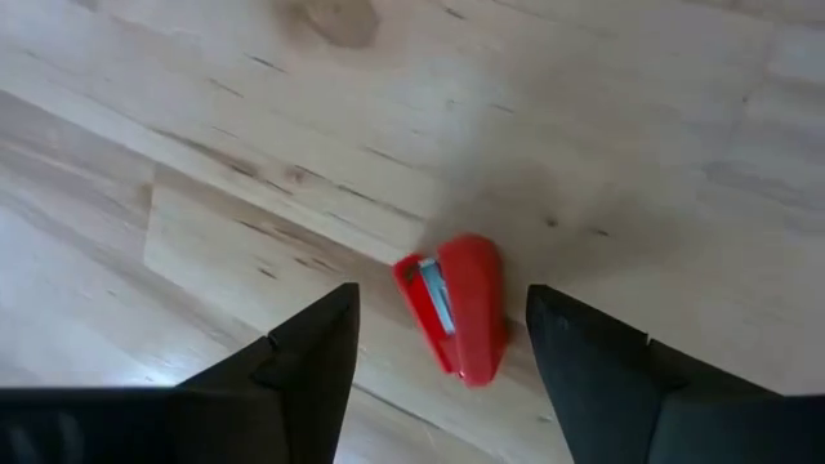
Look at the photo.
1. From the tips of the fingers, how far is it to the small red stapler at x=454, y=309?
~0.004 m
